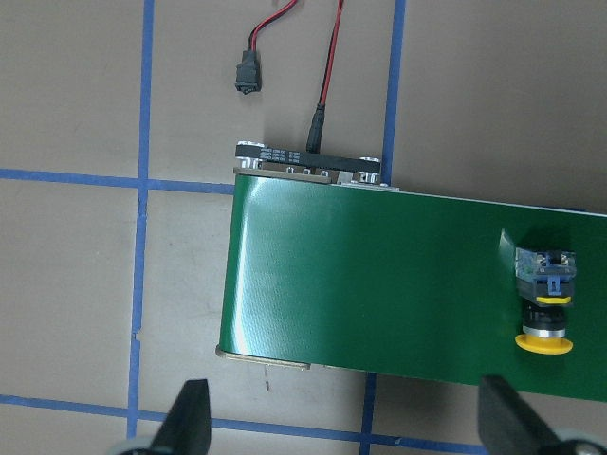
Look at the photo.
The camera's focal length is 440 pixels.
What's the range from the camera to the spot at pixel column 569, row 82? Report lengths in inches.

Approx. 16.0 in

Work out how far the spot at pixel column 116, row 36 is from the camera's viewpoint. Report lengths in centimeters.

Approx. 43.0 cm

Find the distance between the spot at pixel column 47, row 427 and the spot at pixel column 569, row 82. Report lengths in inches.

Approx. 24.6 in

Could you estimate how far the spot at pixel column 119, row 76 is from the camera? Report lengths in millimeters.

Approx. 432 mm

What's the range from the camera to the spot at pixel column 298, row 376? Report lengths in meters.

Approx. 0.441 m

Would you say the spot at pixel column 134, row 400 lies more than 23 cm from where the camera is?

Yes

